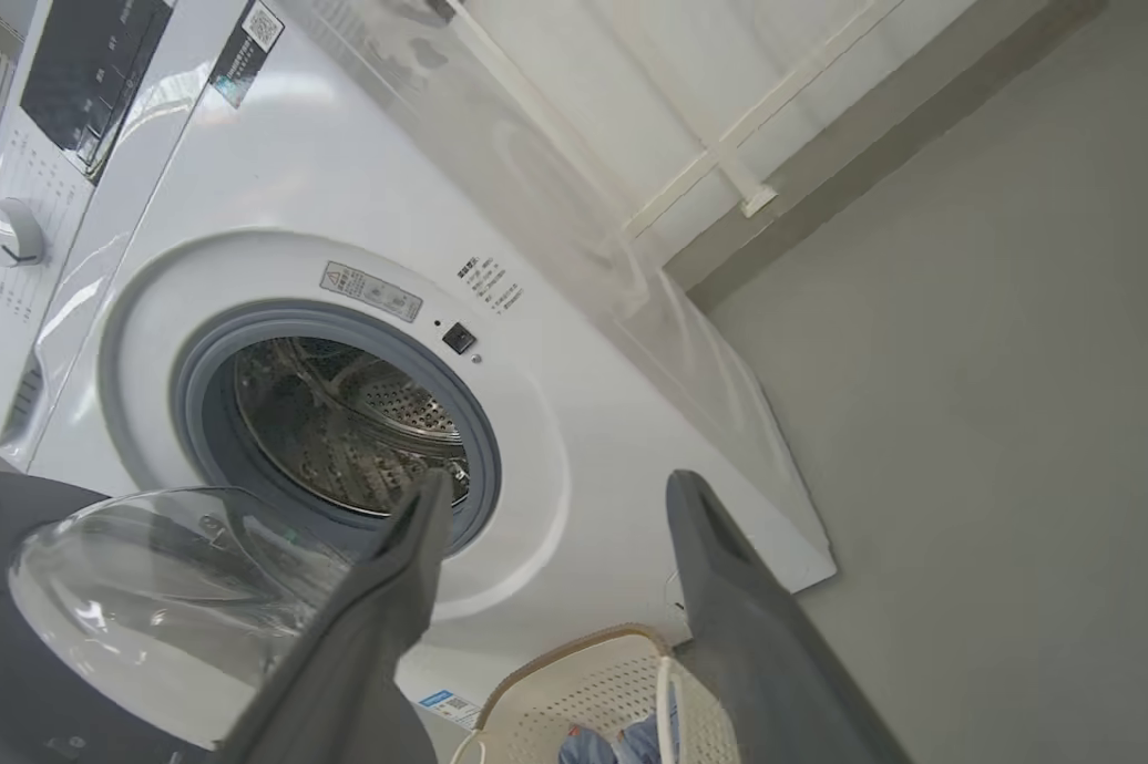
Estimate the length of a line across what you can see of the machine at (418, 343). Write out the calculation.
Actual size ≈ 79.1 cm
Edges: (7, 100), (819, 580)
Apparent size = sqrt((819 - 7)^2 + (580 - 100)^2) = 943 px
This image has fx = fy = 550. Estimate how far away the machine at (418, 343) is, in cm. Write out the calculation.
Distance = focal length * actual size / apparent size = 550 * 79.1 / 943 = 46.1 cm
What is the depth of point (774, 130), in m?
1.199
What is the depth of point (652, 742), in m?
0.542
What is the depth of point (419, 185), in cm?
37.5
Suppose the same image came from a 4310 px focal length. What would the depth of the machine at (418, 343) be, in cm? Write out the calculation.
Distance = focal length * actual size / apparent size = 4310 * 79.1 / 943 = 361.5 cm
